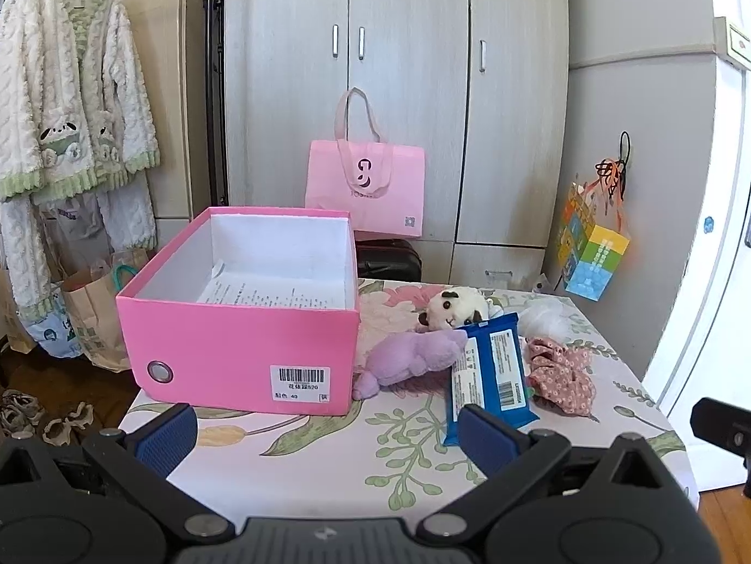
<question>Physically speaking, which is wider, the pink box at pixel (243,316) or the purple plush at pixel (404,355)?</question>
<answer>pink box</answer>
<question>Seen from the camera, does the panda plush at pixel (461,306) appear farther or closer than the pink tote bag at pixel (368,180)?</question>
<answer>closer</answer>
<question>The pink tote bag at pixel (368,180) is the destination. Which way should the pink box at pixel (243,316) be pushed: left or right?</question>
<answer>right</answer>
